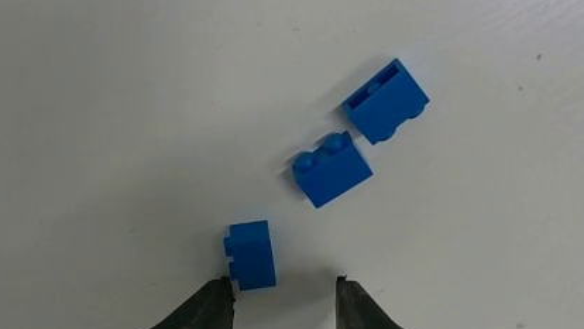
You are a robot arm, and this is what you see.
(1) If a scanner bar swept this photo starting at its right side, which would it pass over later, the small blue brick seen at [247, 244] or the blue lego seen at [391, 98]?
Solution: the small blue brick
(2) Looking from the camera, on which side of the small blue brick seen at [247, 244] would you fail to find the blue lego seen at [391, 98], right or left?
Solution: left
